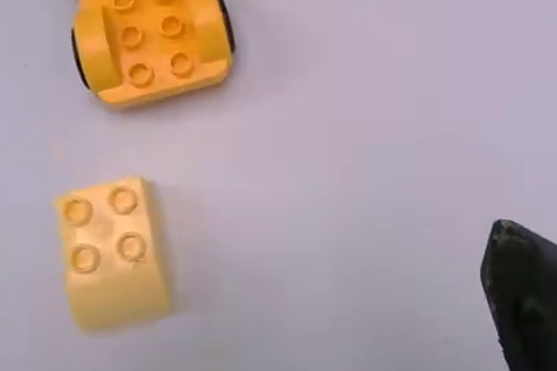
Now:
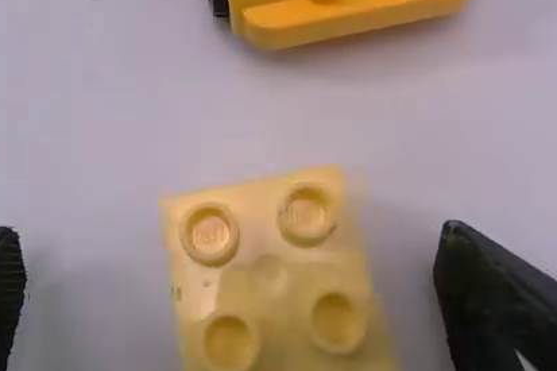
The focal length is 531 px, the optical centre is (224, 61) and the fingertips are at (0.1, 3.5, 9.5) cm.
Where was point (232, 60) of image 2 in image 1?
[98, 113]
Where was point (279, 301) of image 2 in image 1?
[107, 238]
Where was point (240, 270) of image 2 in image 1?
[90, 226]
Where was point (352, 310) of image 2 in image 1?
[138, 240]
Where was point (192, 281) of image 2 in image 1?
[68, 233]
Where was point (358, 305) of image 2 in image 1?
[141, 238]
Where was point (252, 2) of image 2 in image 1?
[101, 88]
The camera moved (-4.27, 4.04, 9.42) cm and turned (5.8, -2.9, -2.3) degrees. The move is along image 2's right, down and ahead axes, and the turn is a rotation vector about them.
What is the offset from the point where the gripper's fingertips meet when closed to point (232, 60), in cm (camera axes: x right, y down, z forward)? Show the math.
Match in image 1: (98, 113)
Lens distortion: small
Corrected for the turn = (98, 113) rotated by (-5.8, 2.9, 2.3) degrees = (121, 163)
Disparity in x = 121 - 232 = -111 px
Pixels from centre = 121 - 224 = -103 px
Depth = (focal length * move right - pixels from centre * move ahead) / disparity = (531 * (-4.27) - (-103) * 9.42) / (-111) = (-2267.37 - (-970.26)) / (-111) = -1297.11 / (-111) = 11.7 cm
Right of the camera = (x - centre x) * depth / focal length = (232 - 224) * 11.7 / 531 = 0.2 cm
Down from the camera = (y - centre y) * depth / focal length = (60 - 61) * 11.7 / 531 = 0.0 cm
From the fingertips = (right, down, depth) - fingertips = (0.2, 0.0, 11.7) - (0.1, 3.5, 9.5) = (0.1, -3.5, 2.2) cm
Between the fingers? no
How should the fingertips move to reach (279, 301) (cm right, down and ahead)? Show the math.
Match in image 1: (107, 238)
Lens distortion: small
Corrected for the turn = (107, 238) rotated by (-5.8, 2.9, 2.3) degrees = (123, 293)
Disparity in x = 123 - 279 = -156 px
Pixels from centre = 123 - 224 = -101 px
Depth = (focal length * move right - pixels from centre * move ahead) / disparity = (531 * (-4.27) - (-101) * 9.42) / (-156) = (-2267.37 - (-951.42)) / (-156) = -1315.95 / (-156) = 8.4 cm
Right of the camera = (x - centre x) * depth / focal length = (279 - 224) * 8.4 / 531 = 0.9 cm
Down from the camera = (y - centre y) * depth / focal length = (301 - 61) * 8.4 / 531 = 3.8 cm
From the fingertips = (right, down, depth) - fingertips = (0.9, 3.8, 8.4) - (0.1, 3.5, 9.5) = (0.8, 0.3, -1.1) cm
Between the fingers? yes
